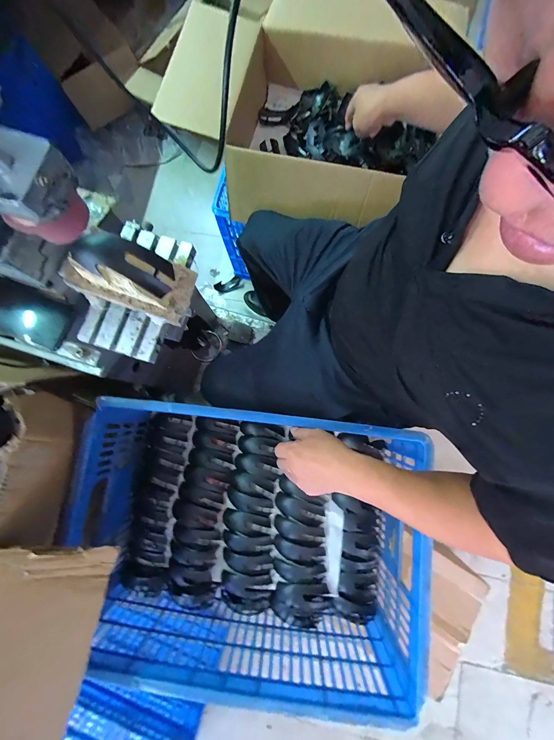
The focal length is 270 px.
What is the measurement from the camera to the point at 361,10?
825 mm

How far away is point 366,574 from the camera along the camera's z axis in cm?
61.9

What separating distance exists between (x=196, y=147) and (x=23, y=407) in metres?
1.419

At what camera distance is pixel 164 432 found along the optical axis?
0.700 metres

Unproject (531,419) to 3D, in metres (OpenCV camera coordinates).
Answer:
(0.179, 0.035, 0.192)

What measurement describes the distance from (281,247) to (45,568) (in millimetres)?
721

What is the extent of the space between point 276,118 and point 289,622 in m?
1.291

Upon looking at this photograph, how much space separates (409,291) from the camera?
290mm

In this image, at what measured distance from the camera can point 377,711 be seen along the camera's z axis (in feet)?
1.461

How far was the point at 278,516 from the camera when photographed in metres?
0.640

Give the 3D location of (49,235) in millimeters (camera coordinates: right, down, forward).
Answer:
(-222, -130, 265)

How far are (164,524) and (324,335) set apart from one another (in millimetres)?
588

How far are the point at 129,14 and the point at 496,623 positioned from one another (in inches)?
124.88

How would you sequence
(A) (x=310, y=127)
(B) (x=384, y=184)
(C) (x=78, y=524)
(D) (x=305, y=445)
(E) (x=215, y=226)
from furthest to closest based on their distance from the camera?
(E) (x=215, y=226) > (A) (x=310, y=127) > (B) (x=384, y=184) > (C) (x=78, y=524) > (D) (x=305, y=445)

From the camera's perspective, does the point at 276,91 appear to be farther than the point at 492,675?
No

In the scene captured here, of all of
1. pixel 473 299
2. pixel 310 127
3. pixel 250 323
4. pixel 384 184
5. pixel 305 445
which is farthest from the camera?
pixel 250 323

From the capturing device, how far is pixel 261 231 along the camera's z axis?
0.696 m

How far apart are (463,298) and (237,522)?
0.633 meters

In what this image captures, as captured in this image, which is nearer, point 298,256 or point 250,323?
point 298,256

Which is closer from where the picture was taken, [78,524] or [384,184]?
[78,524]

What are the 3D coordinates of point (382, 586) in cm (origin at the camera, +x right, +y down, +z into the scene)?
(24.2, 49.6, 62.7)

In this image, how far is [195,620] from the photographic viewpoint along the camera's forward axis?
1.930 ft

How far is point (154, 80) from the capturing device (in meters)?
1.233
